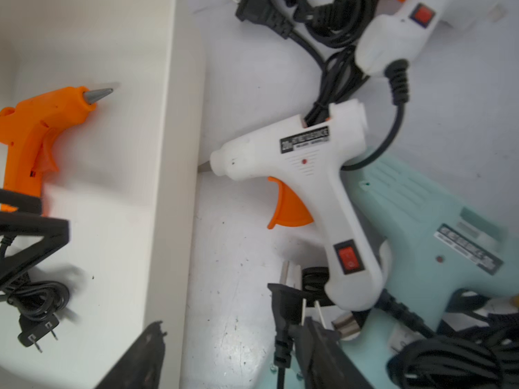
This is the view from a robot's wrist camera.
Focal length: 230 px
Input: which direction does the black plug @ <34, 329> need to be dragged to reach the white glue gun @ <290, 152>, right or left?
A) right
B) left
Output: A)
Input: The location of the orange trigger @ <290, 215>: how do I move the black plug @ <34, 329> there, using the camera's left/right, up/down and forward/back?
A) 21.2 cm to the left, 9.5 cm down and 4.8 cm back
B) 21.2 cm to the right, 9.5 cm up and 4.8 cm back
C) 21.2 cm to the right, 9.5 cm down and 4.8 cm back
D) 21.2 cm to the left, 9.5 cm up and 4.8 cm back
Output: B)
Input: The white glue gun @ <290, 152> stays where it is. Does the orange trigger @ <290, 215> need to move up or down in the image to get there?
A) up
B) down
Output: A)
